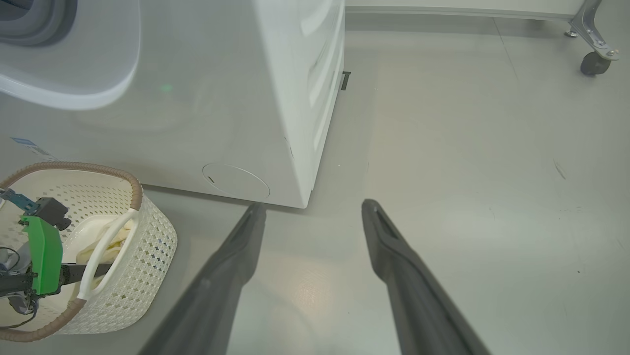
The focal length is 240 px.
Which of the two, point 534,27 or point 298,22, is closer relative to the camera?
point 298,22

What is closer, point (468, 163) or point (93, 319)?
point (93, 319)

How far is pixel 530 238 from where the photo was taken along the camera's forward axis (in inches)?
14.86

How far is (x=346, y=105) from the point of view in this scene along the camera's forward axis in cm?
58.1

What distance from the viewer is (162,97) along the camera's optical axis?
24.8cm

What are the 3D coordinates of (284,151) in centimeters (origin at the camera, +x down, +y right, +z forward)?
(-3.1, -3.3, 28.1)

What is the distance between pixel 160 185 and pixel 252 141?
0.286 m

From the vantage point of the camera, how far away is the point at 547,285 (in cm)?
33.8

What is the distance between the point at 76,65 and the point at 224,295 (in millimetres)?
347

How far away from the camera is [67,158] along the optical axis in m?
0.449

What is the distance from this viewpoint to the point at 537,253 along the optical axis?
364mm

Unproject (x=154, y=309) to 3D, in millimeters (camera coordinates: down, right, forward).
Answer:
(200, -241, 364)

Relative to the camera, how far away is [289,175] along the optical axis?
326mm

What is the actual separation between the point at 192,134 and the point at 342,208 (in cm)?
26.5

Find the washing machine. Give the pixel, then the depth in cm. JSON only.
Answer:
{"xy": [276, 98], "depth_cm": 21.7}

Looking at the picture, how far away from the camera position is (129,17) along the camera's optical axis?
7.55 inches

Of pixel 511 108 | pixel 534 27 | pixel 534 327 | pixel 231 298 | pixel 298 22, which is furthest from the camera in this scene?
pixel 534 27

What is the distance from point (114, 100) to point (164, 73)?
0.099m
